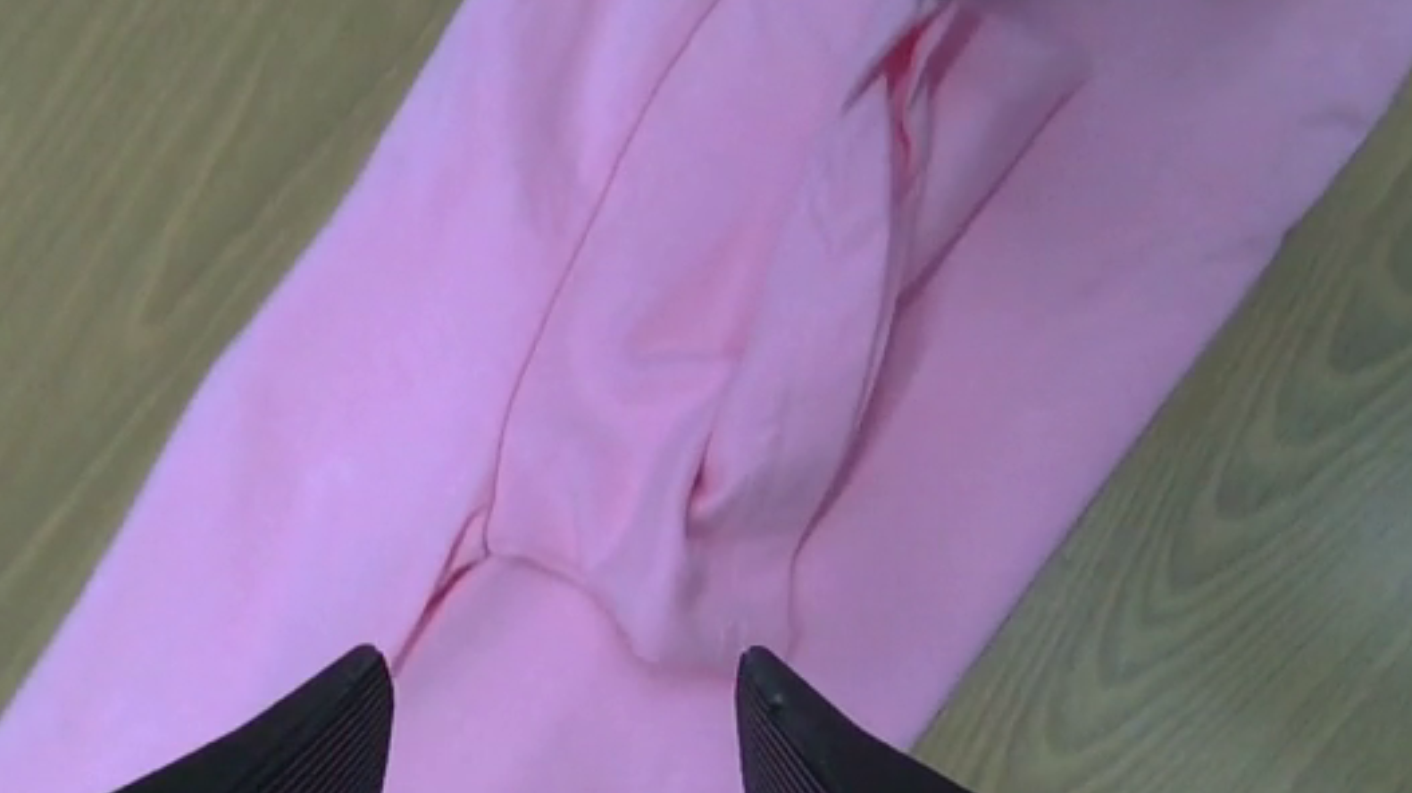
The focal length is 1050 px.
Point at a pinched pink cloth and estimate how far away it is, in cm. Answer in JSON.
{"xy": [751, 287], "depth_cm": 27.2}
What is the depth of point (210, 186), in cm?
32.4
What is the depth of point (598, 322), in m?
0.270
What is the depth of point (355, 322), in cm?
28.0
